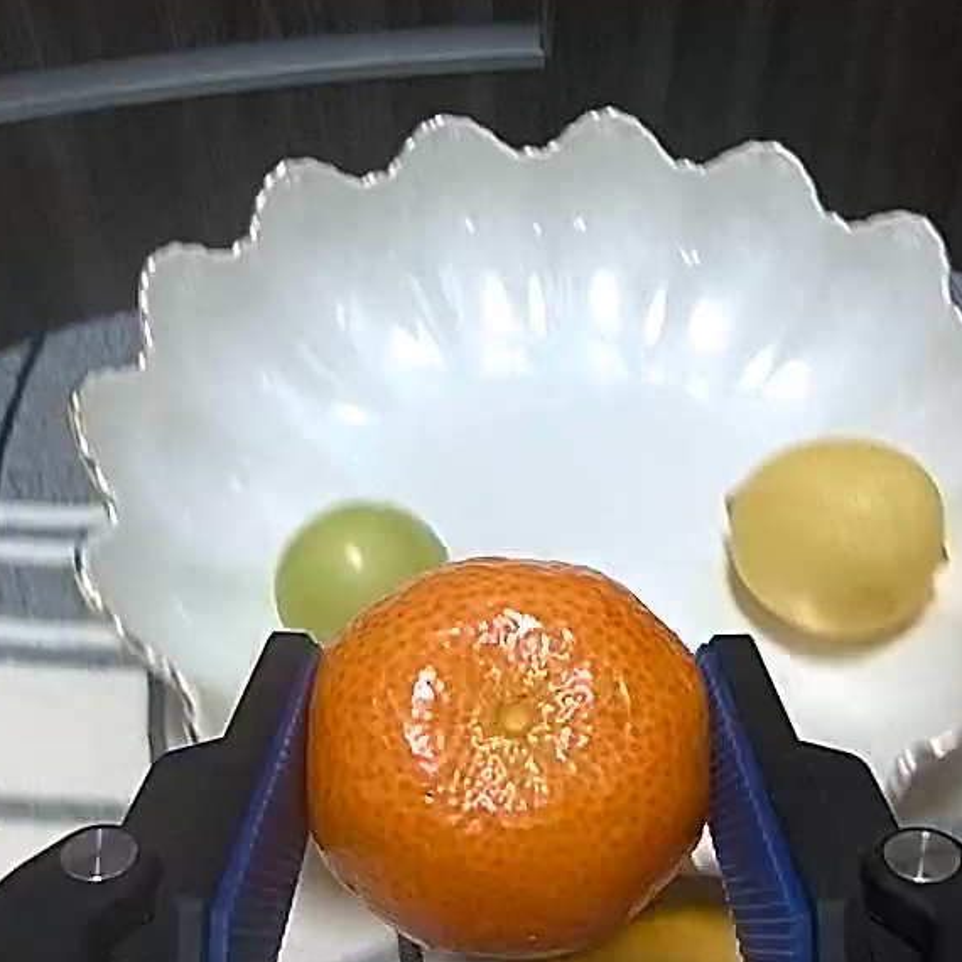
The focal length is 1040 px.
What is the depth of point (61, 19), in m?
0.662
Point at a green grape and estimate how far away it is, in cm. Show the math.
Position in the image: (353, 561)
Edge pixels: (277, 610), (414, 514)
Span in pixels = sqrt((414 - 277)^2 + (610 - 514)^2) = 167 px
Physical span: about 4.3 cm
Distance from the camera = focal length * physical span / span in pixels = 1040 * 4.3 / 167 = 26.8 cm
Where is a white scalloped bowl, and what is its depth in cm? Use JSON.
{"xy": [522, 282], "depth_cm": 38.1}
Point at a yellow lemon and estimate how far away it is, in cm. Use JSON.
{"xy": [837, 539], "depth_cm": 26.2}
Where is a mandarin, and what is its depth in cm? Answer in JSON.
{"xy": [508, 755], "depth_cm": 9.4}
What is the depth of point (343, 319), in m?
0.359
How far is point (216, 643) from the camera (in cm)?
25.9
